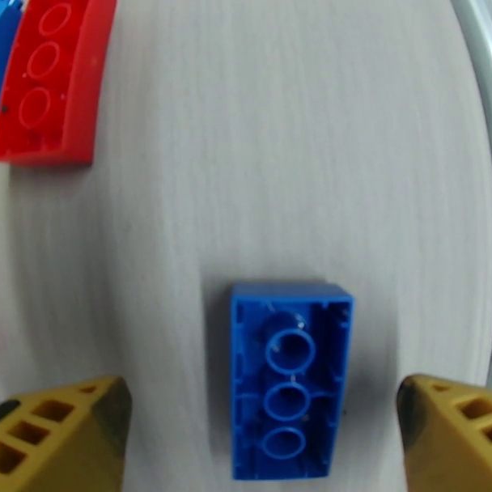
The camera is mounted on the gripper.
how far should the hand go to the side and up or down to be in front of the upside-down blue lego at (291,360)
0.7cm to the right, 1.6cm up
